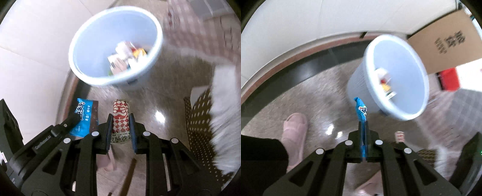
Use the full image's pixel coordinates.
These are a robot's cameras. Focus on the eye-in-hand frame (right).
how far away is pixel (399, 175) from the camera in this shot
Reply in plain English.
It's 1.6 inches away.
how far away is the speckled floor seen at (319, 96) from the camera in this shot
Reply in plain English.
It's 15.0 inches away.
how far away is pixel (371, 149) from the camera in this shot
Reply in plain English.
It's 2.9 inches away.
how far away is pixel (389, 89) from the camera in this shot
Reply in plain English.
It's 17.0 inches away.
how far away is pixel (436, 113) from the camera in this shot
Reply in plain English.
It's 31.8 inches away.
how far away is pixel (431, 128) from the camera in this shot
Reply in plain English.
It's 28.5 inches away.
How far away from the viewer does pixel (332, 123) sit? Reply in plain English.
Around 15.4 inches.
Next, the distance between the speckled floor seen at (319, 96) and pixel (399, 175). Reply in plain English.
Somewhere around 16.0 inches.
